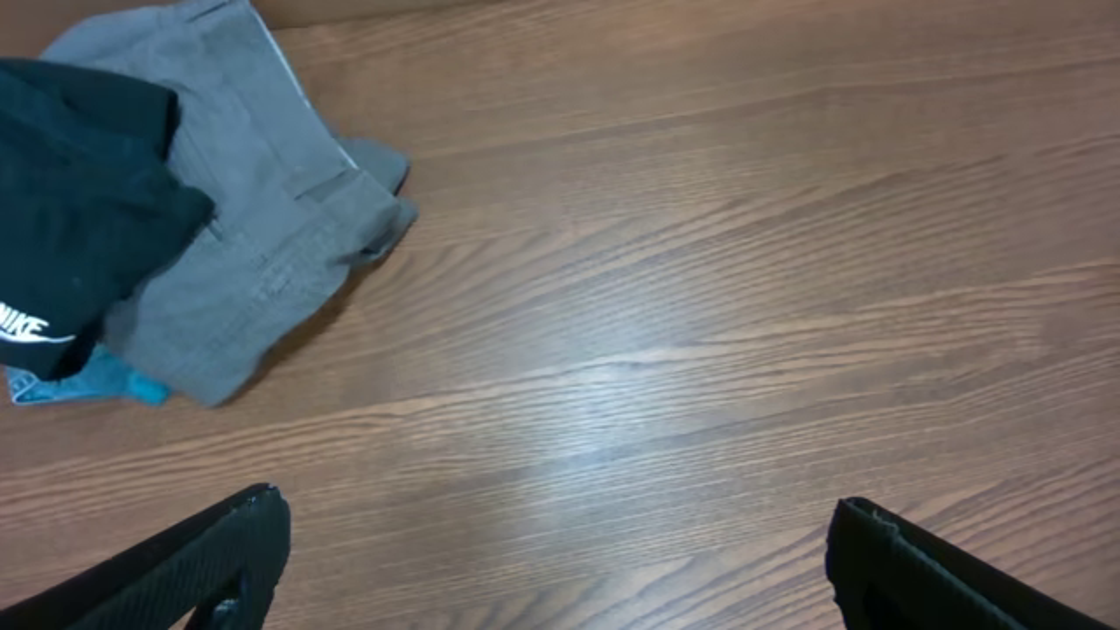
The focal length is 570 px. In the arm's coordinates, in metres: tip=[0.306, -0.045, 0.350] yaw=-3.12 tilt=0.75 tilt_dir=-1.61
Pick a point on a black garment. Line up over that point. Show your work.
Black garment: pixel (79, 202)
Spot straight below the gripper: (528, 494)
Offset right in the picture: about -0.279 m
Offset up in the picture: about 0.166 m
Picture right, in the arm's axes = (cos(yaw), sin(yaw)) = (cos(-3.12), sin(-3.12)) = (-1.000, -0.022)
Picture up, in the arm's axes = (-sin(yaw), cos(yaw)) = (0.022, -1.000)
Move = offset right * picture right + offset up * picture up = -0.279 * (-1.000, -0.022) + 0.166 * (0.022, -1.000) = (0.283, -0.160) m
Goal = tip + move = (0.306, -0.045) + (0.283, -0.160) = (0.589, -0.205) m
Distance to move = sqrt(0.283^2 + (-0.160)^2) = 0.325 m
Lined up to begin with (within 0.02 m)? 0.325 >= 0.02, so no
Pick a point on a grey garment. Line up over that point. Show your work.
Grey garment: pixel (272, 217)
Spot straight below the gripper: (528, 494)
Offset right in the picture: about -0.186 m
Offset up in the picture: about 0.182 m
Picture right, in the arm's axes = (cos(yaw), sin(yaw)) = (cos(-3.12), sin(-3.12)) = (-1.000, -0.022)
Picture up, in the arm's axes = (-sin(yaw), cos(yaw)) = (0.022, -1.000)
Move = offset right * picture right + offset up * picture up = -0.186 * (-1.000, -0.022) + 0.182 * (0.022, -1.000) = (0.190, -0.178) m
Goal = tip + move = (0.306, -0.045) + (0.190, -0.178) = (0.496, -0.223) m
Distance to move = sqrt(0.190^2 + (-0.178)^2) = 0.260 m
Lined up to begin with (within 0.02 m)? 0.260 >= 0.02, so no
